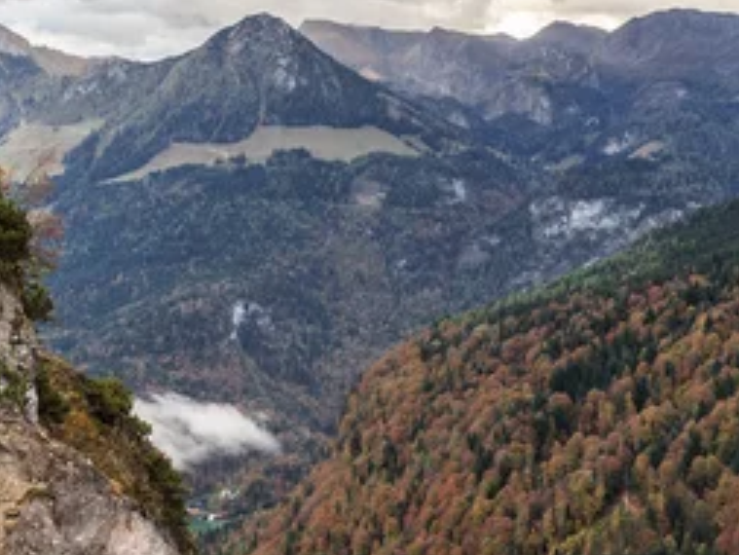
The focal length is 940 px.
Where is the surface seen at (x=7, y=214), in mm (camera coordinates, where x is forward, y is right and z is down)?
(26759, -9367, -1709)

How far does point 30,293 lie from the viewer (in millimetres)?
28964

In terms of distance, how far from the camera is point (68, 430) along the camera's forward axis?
26.8 metres

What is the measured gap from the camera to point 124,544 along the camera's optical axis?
21198 millimetres

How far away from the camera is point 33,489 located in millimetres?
19541

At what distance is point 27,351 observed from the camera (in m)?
26.7

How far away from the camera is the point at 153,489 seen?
1136 inches

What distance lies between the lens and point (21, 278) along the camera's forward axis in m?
28.0

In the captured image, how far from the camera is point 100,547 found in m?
20.8

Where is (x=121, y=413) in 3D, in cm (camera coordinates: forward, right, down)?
(3177, -766, 430)

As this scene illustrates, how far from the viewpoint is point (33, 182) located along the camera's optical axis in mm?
53710

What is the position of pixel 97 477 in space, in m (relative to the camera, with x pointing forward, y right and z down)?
(21.20, -5.57, 4.21)
